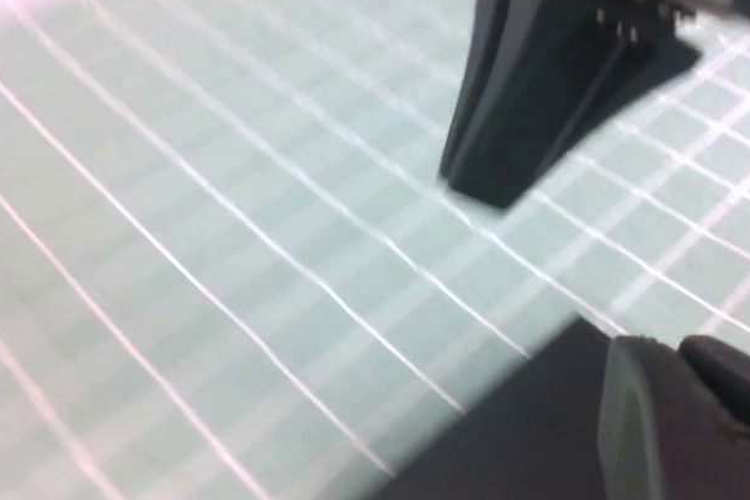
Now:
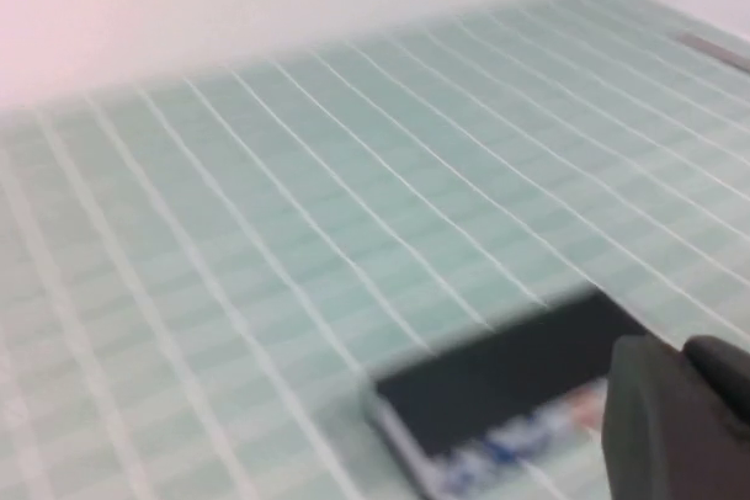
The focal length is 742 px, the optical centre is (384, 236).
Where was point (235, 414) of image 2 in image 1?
out of view
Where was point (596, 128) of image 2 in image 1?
hidden
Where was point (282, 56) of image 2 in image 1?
[64, 39]
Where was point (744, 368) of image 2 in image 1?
on the gripper
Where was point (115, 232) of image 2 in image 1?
out of view
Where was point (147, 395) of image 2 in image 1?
out of view
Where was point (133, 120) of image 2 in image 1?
out of view
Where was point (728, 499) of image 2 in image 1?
on the gripper
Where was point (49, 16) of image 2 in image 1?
out of view
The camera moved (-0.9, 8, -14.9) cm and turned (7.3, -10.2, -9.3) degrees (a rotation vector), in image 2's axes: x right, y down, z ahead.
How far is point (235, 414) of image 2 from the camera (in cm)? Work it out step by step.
Same point in image 1: out of view, so can't triangulate
Depth: about 40.1 cm
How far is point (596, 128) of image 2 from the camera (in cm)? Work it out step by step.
Same point in image 1: hidden, so can't triangulate
Depth: about 62.5 cm
